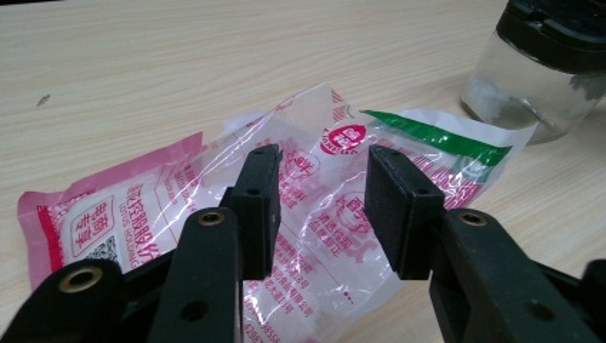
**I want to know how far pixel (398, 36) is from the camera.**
37.3 centimeters

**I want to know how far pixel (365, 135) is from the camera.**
17.9 centimeters

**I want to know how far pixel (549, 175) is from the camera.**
23.0 centimeters

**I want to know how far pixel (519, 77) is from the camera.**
22.6 centimeters

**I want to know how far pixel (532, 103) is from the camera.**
23.1 centimeters

